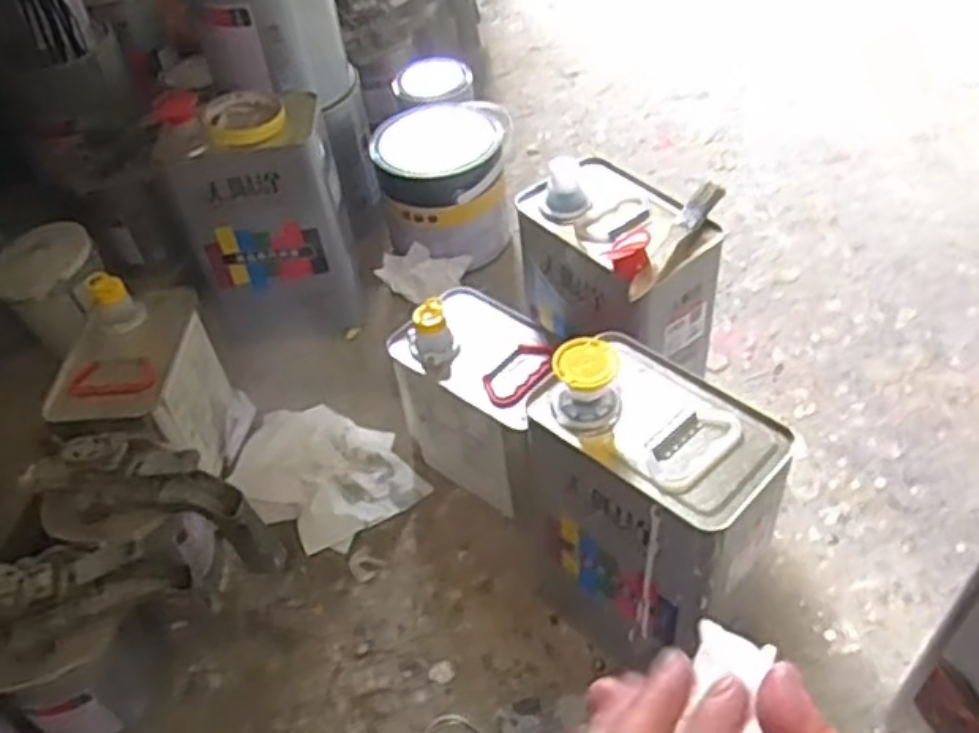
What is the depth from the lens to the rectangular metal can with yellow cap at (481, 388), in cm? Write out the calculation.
Edges: (472, 288), (472, 494)
Physical size across the view ≈ 20.0 cm
Apparent size = 494 − 288 = 206 px
Focal length ≈ 890 px
Distance = focal length × physical size / apparent size = 890 × 20.0 / 206 = 86.4 cm
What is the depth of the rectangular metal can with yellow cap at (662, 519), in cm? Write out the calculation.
Edges: (623, 334), (625, 667)
Physical size across the view ≈ 25.6 cm
Apparent size = √((625 − 623)² + (667 − 334)²) = 333 px
Distance = focal length × physical size / apparent size = 890 × 25.6 / 333 = 68.4 cm
